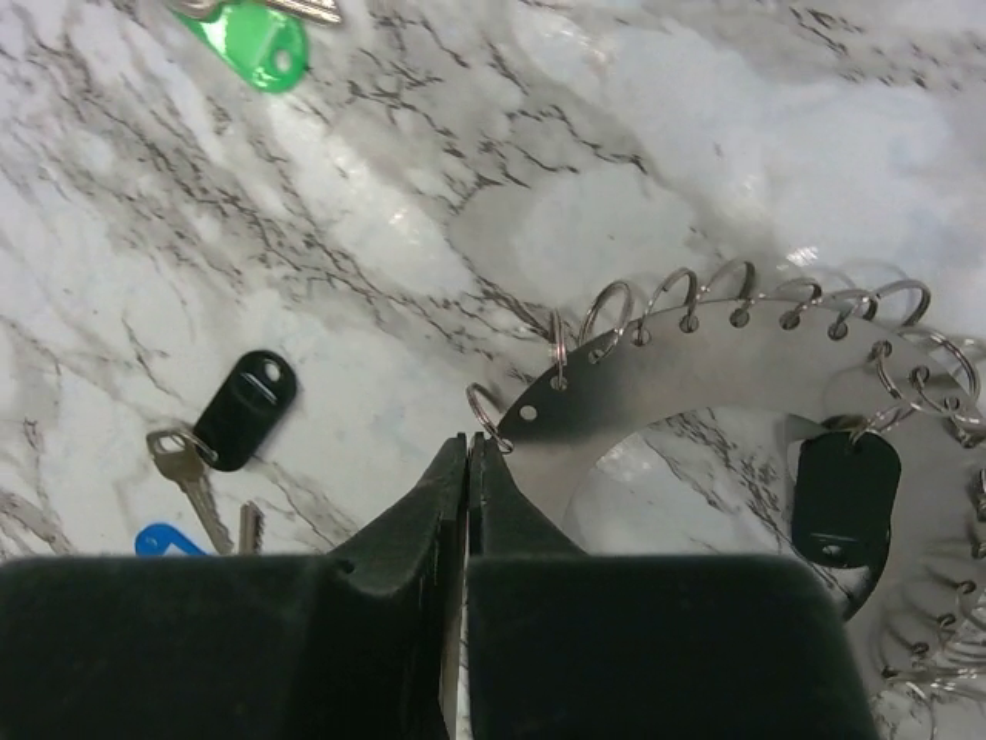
To keep the black tag at (848, 481) from colliding with the blue key at (156, 538), which sideways direction in the image should it not be moved, right or left? Return JSON.
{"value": "left"}
The arm must reach the blue key at (156, 538), starting from the black tag at (848, 481); which direction across the image is that, left or right? Return JSON.
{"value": "left"}
If the blue key at (156, 538) and the black tag at (848, 481) were slid sideways until both sat on one line of sight from the camera, which would be hidden behind the other, the blue key at (156, 538) or the black tag at (848, 481)? Return JSON.
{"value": "the blue key"}
